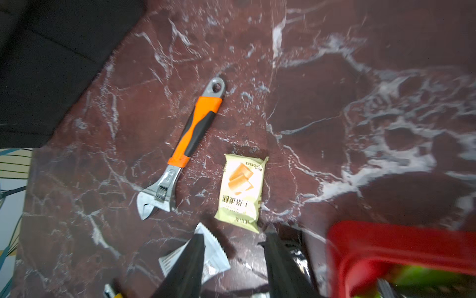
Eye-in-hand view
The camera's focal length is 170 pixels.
Is the white packet at <215, 260> within 7 cm of the gripper's fingertips in a straight line? Answer yes or no. no
Is the direct distance between the cream packet at <243, 173> and the gripper's fingertips over 4 cm? Answer yes or no. yes
